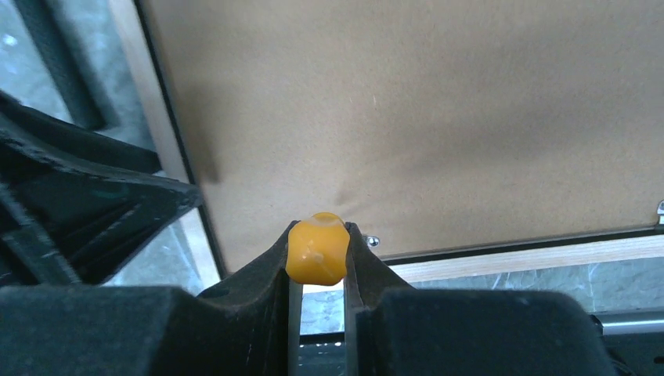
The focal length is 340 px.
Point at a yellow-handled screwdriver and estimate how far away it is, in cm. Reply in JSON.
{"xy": [317, 252], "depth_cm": 10.5}
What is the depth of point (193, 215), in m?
0.23
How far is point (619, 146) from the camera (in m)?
0.20
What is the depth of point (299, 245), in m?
0.10
